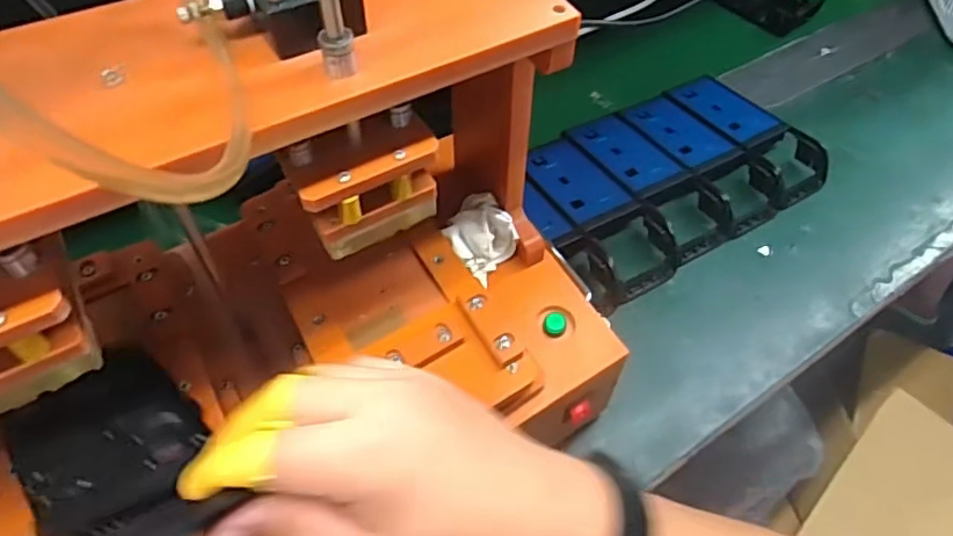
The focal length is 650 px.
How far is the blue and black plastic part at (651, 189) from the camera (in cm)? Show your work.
Endpoints: (609, 114), (718, 244)
Real size: about 19.1 cm
Size in the image = sqrt((718 - 609)^2 + (244 - 114)^2) = 170 px
Depth = focal length * real size / size in the image = 650 * 19.1 / 170 = 73.0 cm
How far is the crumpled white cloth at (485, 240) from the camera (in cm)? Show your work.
Endpoints: (461, 203), (513, 255)
Real size: about 5.8 cm
Size in the image = sqrt((513 - 461)^2 + (255 - 203)^2) = 74 px
Depth = focal length * real size / size in the image = 650 * 5.8 / 74 = 50.9 cm
